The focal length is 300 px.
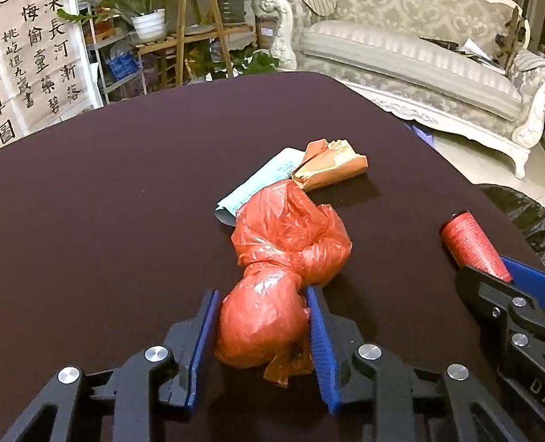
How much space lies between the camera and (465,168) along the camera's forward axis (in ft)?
4.264

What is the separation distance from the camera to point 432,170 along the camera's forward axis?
21.7 cm

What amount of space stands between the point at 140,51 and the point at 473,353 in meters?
1.362

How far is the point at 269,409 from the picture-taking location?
0.337ft

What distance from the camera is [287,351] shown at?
10.5 centimetres

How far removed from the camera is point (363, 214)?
0.180 meters

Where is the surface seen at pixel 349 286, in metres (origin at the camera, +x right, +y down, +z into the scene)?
(0.039, 0.033, 0.145)

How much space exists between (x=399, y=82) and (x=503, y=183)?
77.9cm

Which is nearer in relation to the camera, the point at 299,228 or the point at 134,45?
the point at 299,228

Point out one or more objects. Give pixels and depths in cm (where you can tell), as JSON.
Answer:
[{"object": "crumpled red plastic bag", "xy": [287, 246], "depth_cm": 11.9}, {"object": "pale blue packet", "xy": [258, 183]}, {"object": "dark table", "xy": [63, 236], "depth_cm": 15.8}, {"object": "orange wrapper", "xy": [331, 166], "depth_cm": 18.9}]

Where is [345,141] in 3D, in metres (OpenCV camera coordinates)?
(0.052, -0.057, 0.205)

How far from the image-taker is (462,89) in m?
1.170

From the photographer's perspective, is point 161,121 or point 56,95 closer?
point 161,121

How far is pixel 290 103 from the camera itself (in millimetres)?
285

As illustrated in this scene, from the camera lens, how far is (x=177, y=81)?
3.958 feet

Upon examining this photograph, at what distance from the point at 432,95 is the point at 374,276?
155.8 centimetres

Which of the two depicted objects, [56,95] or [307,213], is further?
[56,95]

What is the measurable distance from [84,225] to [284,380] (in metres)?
0.152
